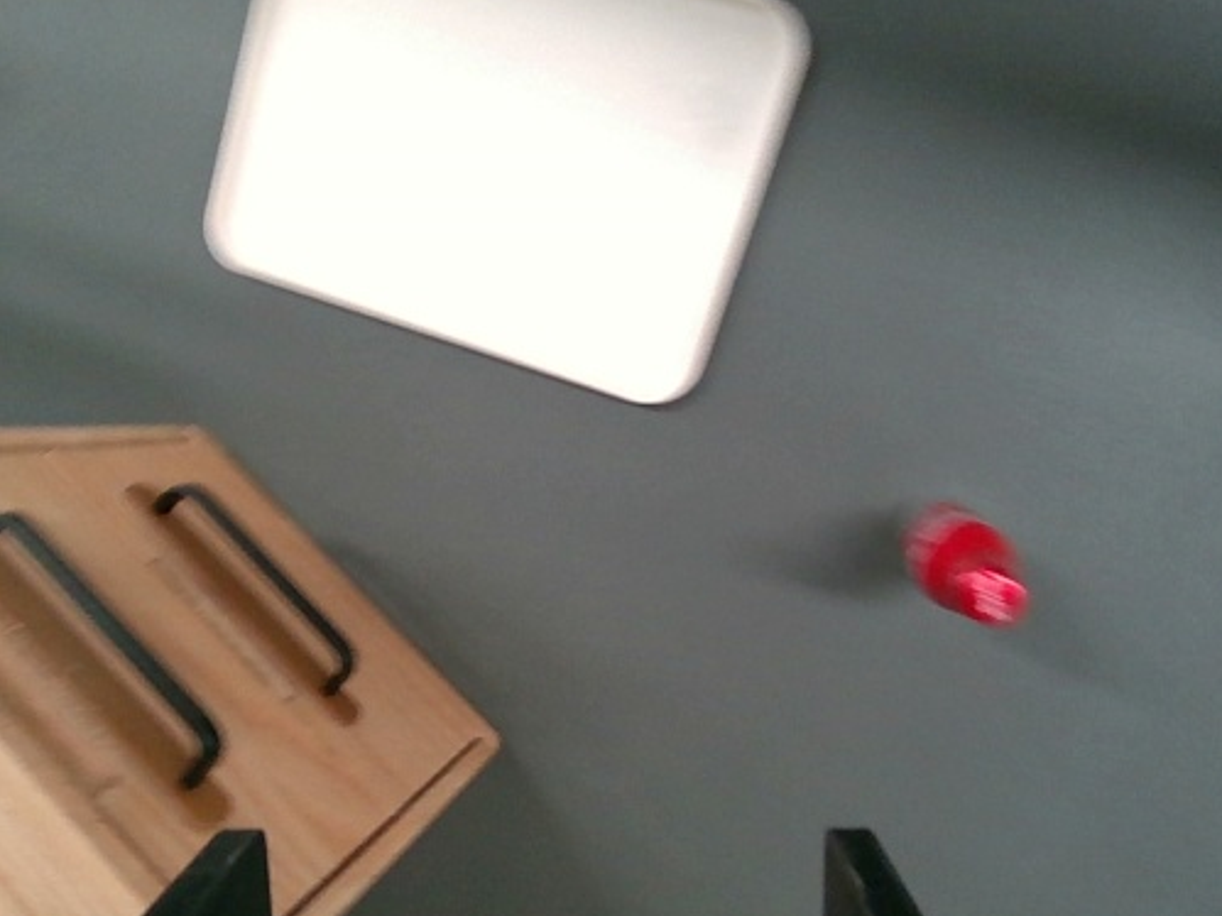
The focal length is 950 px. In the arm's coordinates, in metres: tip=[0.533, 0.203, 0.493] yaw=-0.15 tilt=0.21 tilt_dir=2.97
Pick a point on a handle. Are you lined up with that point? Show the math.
Handle: at (11, 522)
Spot straight below the gripper: (743, 506)
Gap right in the picture ≈ -0.338 m
Gap up in the picture ≈ 0.020 m
Picture right, in the arm's axes = (cos(yaw), sin(yaw)) = (cos(-0.15), sin(-0.15)) = (0.989, -0.149)
Picture up, in the arm's axes = (-sin(yaw), cos(yaw)) = (0.149, 0.989)
Move = gap right × picture right + gap up × picture up = -0.338 × (0.989, -0.149) + 0.020 × (0.149, 0.989) = (-0.331, 0.070) m
Target = tip + move = (0.533, 0.203) + (-0.331, 0.070) = (0.202, 0.273) m
Distance to move = √((-0.331)² + 0.070²) = 0.338 m
Lined up (within 0.02 m)? 0.338 ≥ 0.02, so no
